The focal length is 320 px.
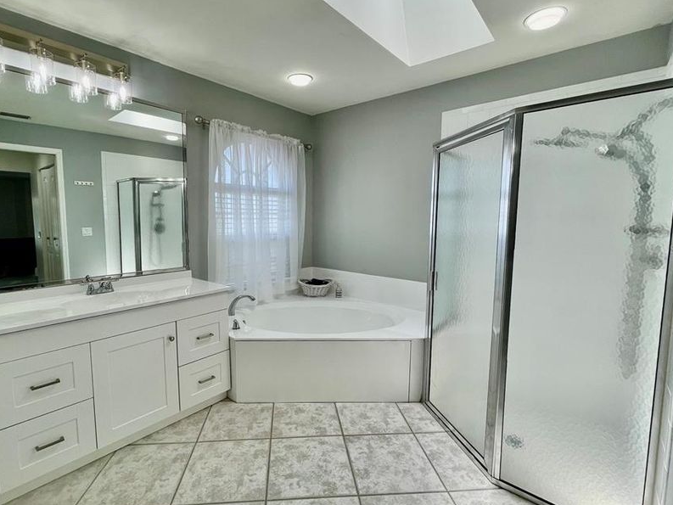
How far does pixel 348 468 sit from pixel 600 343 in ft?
4.24

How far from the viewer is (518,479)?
1623 mm

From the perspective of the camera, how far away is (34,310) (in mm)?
1529

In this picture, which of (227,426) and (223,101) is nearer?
(227,426)

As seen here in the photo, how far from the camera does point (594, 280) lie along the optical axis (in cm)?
142

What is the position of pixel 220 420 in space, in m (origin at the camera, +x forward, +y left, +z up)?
(2.02, 0.76, -1.08)

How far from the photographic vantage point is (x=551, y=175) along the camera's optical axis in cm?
149

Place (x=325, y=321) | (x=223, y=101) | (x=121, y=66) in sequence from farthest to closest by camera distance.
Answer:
1. (x=325, y=321)
2. (x=223, y=101)
3. (x=121, y=66)

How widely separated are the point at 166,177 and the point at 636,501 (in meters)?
2.99

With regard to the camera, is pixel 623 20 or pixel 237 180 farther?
pixel 237 180

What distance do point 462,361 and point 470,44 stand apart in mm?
1965

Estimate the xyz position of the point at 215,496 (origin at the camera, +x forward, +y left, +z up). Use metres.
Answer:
(1.47, 0.58, -1.14)

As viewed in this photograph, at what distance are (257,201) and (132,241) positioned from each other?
3.61 feet

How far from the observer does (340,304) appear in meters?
3.07

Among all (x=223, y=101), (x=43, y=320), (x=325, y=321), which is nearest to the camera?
(x=43, y=320)

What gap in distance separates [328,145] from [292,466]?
283 centimetres

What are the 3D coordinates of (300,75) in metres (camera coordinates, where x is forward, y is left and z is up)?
(2.41, 0.29, 1.36)

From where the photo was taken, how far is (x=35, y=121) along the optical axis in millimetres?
1632

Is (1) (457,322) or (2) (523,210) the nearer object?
(2) (523,210)

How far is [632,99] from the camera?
1.31 meters

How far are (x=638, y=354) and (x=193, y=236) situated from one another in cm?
262

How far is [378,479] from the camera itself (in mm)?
1637

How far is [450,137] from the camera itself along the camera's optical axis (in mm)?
2072
